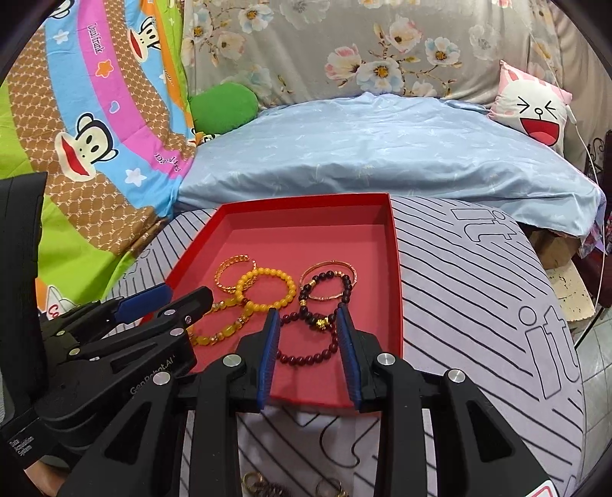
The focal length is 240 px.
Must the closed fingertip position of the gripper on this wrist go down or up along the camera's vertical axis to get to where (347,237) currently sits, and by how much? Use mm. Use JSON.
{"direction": "up", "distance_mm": 62}

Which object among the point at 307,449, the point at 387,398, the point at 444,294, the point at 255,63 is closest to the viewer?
the point at 387,398

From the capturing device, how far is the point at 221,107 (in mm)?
871

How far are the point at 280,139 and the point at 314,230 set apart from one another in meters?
0.412

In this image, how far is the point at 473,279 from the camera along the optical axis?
21.0 centimetres

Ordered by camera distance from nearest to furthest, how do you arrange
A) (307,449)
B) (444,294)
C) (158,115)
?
1. (307,449)
2. (444,294)
3. (158,115)

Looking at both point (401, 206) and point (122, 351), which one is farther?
point (401, 206)

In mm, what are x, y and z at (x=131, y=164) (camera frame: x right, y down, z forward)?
(-457, -242, 455)

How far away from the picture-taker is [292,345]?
0.673 ft

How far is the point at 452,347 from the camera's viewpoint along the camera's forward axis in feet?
0.548

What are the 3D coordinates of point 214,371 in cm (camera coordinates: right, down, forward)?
(-3.2, 3.9, 6.9)

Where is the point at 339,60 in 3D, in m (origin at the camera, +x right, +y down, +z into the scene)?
(0.145, -0.893, 0.794)

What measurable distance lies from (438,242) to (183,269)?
314 millimetres

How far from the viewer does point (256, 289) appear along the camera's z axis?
10.36 inches

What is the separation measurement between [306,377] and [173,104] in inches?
38.40

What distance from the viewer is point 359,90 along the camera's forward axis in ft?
2.984

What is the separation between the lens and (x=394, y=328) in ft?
0.580

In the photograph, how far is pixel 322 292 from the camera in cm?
24.4

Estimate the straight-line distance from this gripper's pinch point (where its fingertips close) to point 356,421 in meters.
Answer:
0.095

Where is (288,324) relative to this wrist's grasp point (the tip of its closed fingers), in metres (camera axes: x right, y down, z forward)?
(-0.019, 0.028, 0.093)

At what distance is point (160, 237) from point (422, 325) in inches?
18.59

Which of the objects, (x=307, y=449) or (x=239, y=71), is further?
(x=239, y=71)

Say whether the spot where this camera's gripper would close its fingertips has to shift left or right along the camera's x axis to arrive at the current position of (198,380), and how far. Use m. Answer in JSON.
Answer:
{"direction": "left", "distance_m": 0.040}

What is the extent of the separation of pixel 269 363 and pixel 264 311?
0.150 metres

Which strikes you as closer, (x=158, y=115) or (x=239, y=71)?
(x=158, y=115)

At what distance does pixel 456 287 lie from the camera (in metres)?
0.209

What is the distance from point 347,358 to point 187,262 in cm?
24.6
